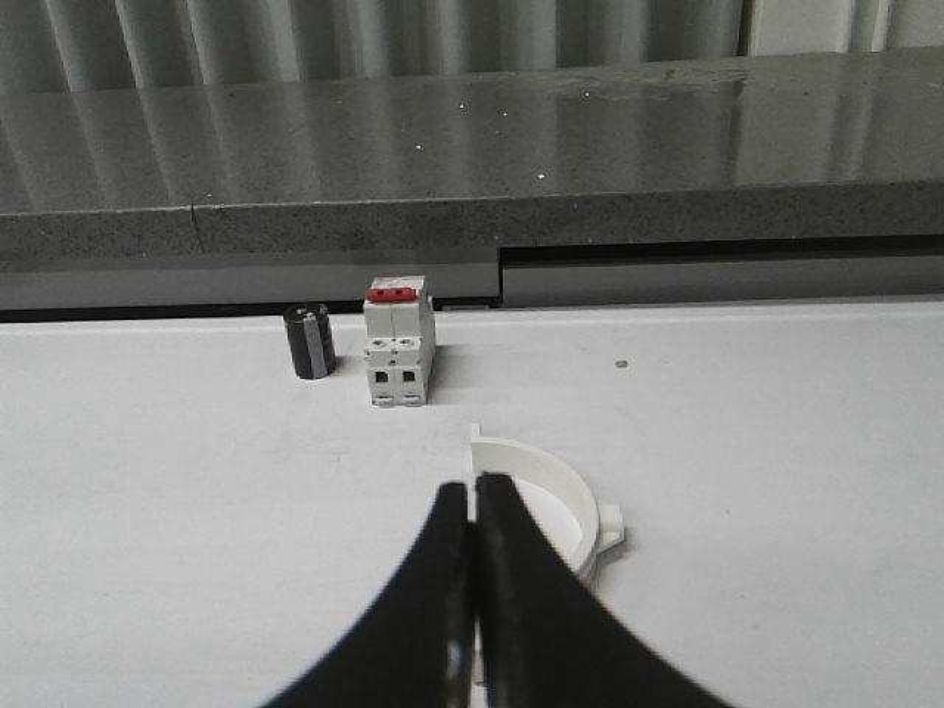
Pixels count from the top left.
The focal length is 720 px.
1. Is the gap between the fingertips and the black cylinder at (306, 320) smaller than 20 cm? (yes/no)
No.
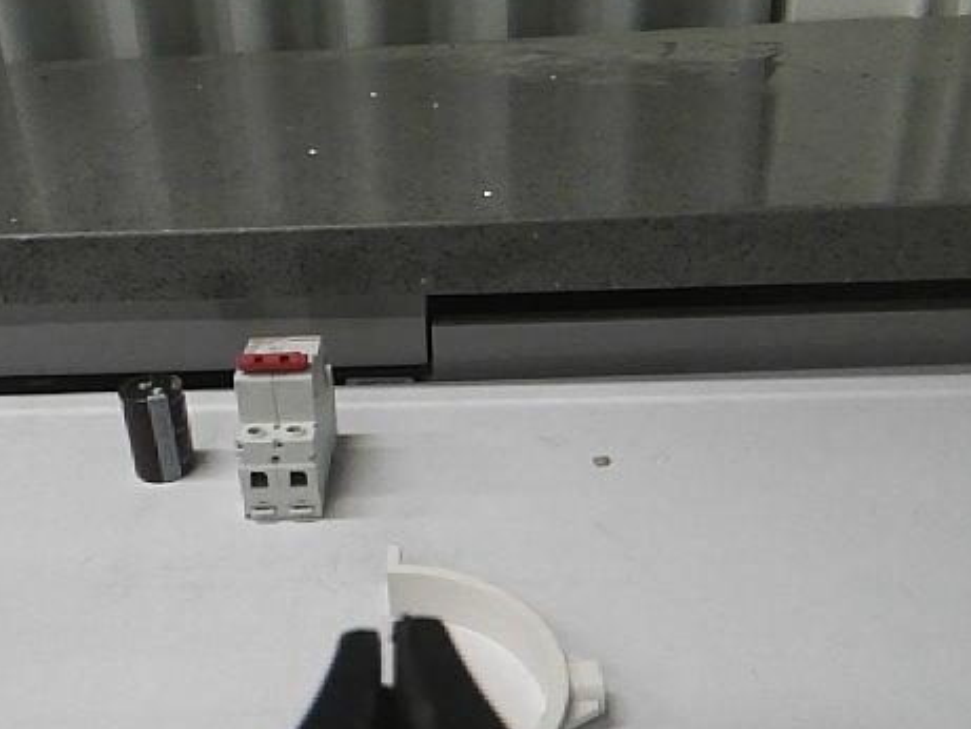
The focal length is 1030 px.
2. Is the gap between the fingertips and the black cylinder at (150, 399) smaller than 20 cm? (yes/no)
No.
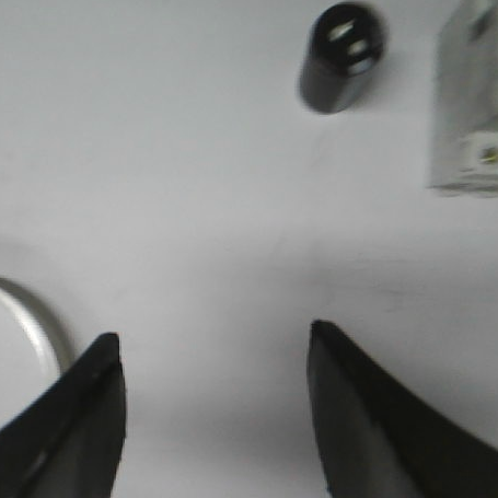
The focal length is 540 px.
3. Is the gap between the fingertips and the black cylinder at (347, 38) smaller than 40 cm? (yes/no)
Yes.
